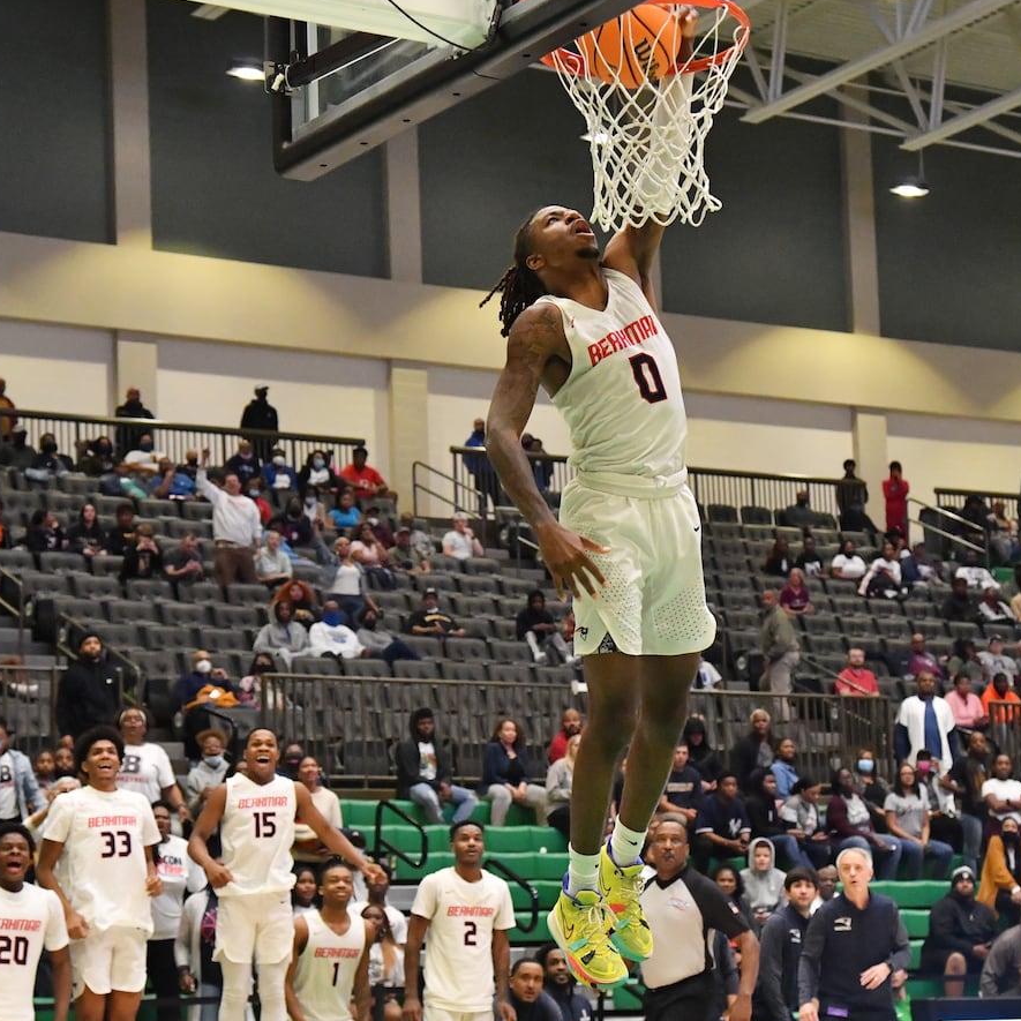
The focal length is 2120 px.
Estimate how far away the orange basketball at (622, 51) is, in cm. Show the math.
Opposite edges: (584, 74), (679, 27)
Physical size ≈ 34.0 cm
Apparent size = √((679 - 584)² + (74 - 27)²) = 106 px
Depth = focal length · physical size / apparent size = 2120 · 34.0 / 106 = 680.0 cm
